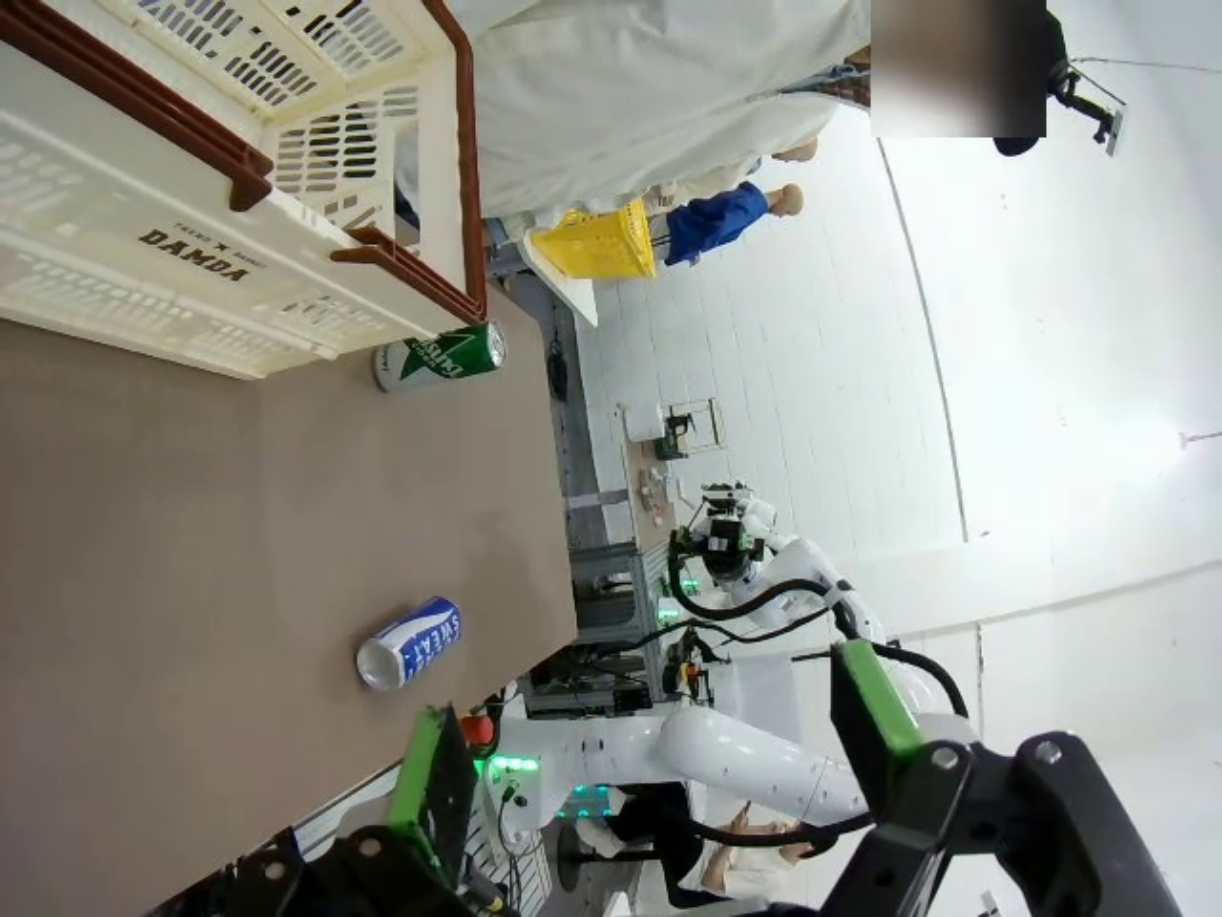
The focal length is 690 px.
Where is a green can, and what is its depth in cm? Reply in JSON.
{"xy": [442, 356], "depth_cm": 66.6}
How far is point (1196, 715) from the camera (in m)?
3.606
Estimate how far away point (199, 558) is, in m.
0.409
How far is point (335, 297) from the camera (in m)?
0.361
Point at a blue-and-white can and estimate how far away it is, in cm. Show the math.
Position in the image: (411, 644)
Edges: (395, 621), (424, 668)
Apparent size = sqrt((424 - 395)^2 + (668 - 621)^2) = 55 px
True size: about 5.3 cm
Distance from the camera = focal length * true size / apparent size = 690 * 5.3 / 55 = 66.5 cm
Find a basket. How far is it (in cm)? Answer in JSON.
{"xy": [212, 251], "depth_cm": 27.5}
